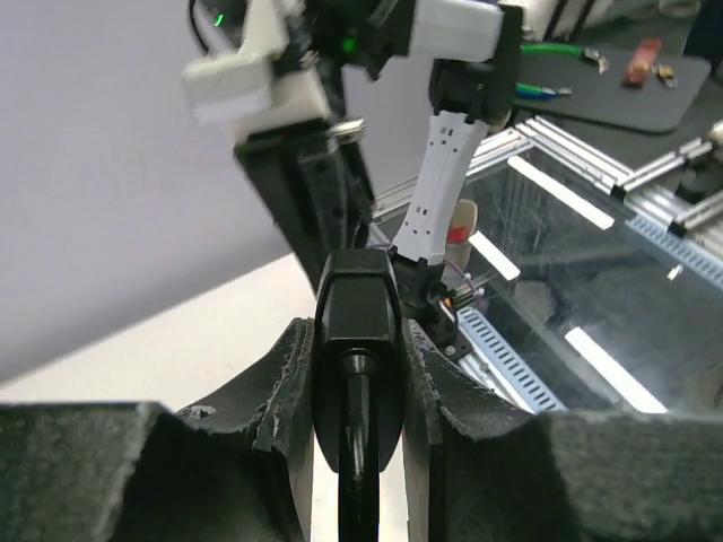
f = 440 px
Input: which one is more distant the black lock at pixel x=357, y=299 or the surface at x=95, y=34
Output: the surface at x=95, y=34
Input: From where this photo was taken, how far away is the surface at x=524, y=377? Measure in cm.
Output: 62.7 centimeters
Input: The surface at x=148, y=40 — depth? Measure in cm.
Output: 56.8 centimeters
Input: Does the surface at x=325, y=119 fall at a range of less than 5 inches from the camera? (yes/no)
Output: no
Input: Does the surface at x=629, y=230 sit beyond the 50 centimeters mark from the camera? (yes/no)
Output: yes
